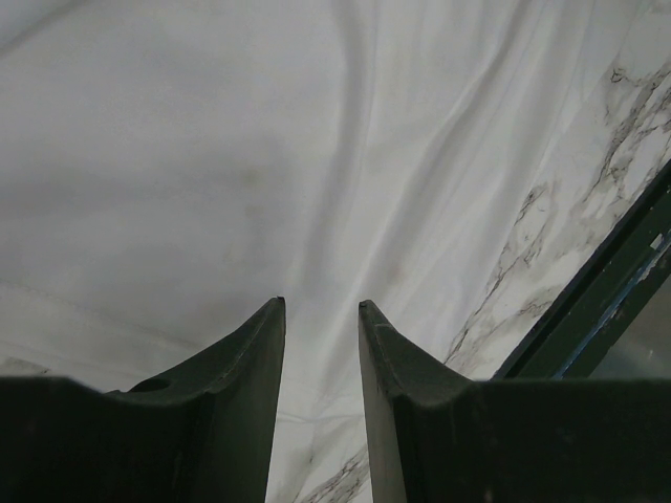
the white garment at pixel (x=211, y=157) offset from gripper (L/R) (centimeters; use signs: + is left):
+3.7
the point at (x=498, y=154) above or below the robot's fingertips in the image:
above
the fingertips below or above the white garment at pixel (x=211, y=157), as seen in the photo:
below
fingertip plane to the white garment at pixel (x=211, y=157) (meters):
0.035
